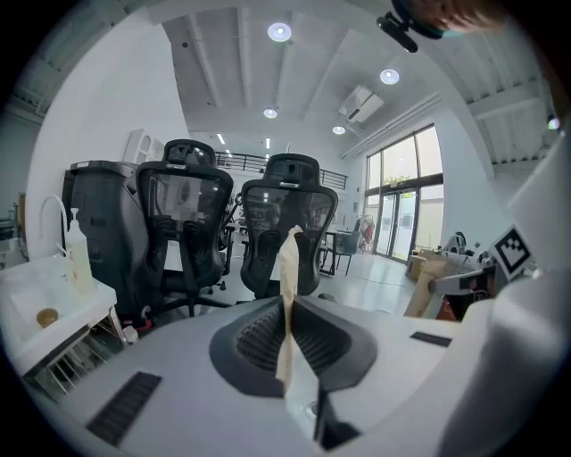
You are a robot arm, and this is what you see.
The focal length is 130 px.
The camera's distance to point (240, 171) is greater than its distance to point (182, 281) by 5.1 metres.
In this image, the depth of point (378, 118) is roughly 3.5 metres.
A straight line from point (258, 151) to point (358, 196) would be 4.9 metres long.
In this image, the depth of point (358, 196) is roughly 5.4 metres.
